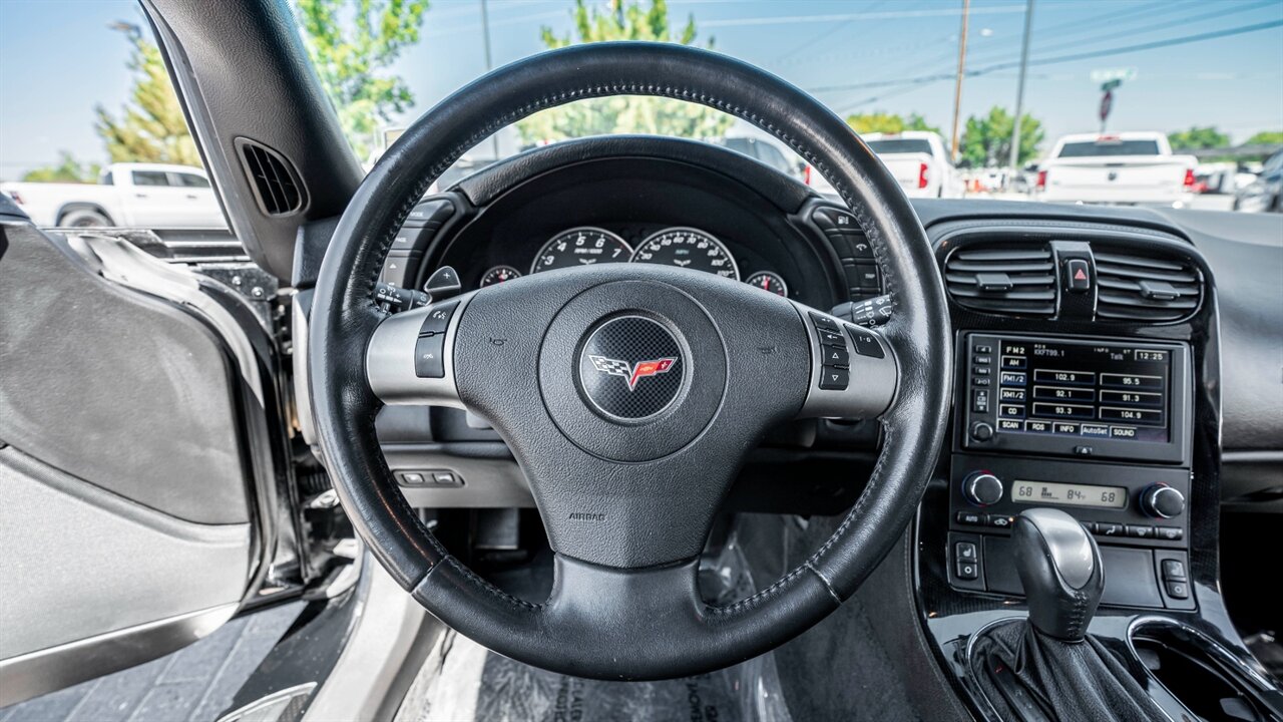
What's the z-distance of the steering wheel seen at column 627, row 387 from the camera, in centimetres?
53.8cm
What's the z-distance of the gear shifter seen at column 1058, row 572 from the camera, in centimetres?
57.0cm
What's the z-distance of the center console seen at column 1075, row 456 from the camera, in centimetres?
72.7cm
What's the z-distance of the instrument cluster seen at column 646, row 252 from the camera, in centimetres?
80.8cm
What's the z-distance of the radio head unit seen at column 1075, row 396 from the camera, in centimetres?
72.7cm
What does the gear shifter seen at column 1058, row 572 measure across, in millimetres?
55mm
